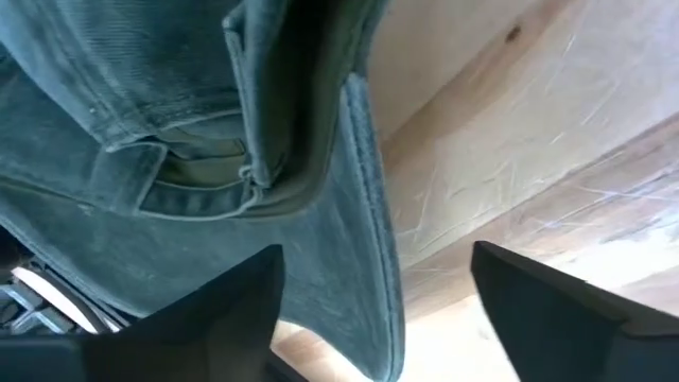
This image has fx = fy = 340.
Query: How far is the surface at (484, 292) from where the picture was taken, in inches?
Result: 3.9 in.
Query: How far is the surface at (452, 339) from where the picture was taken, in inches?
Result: 7.2 in.
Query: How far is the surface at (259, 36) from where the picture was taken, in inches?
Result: 2.8 in.
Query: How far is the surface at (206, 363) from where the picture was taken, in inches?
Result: 2.4 in.
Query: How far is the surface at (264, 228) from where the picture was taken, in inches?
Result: 5.3 in.
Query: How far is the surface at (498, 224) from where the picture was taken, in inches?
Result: 5.4 in.
